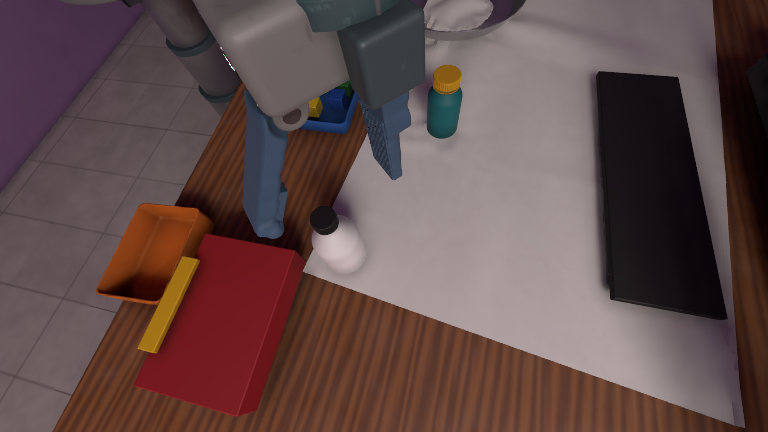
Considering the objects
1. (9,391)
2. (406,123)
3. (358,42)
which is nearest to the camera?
(358,42)

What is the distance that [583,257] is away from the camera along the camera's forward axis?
46.8 centimetres

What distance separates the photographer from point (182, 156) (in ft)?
5.239

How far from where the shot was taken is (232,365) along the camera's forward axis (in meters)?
0.379

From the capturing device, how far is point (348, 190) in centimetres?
55.1

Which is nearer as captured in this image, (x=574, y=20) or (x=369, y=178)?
(x=369, y=178)

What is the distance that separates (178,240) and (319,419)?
1.206 feet

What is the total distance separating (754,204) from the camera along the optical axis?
47.8 cm

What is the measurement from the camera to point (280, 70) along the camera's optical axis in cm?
13.3

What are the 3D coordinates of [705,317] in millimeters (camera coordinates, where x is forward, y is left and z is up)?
(408, -412, -130)

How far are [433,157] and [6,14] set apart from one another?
2.294 metres

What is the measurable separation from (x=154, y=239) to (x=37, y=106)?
1.952 metres

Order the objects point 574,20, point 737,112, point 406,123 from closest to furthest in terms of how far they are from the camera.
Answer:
point 406,123, point 737,112, point 574,20

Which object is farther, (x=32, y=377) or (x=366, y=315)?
(x=32, y=377)

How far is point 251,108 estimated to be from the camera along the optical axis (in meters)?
0.160

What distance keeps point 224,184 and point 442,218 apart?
0.397 meters

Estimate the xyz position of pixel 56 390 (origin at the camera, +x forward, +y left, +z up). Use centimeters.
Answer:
(117.9, 121.3, -64.6)

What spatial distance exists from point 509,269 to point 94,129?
2.238m

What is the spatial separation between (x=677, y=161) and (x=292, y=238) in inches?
24.34

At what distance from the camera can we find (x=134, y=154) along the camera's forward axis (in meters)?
1.632

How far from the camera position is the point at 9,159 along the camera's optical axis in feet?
5.308

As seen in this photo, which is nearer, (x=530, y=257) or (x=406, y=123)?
(x=406, y=123)

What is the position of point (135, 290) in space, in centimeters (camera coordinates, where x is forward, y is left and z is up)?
(50.8, 39.6, -11.9)
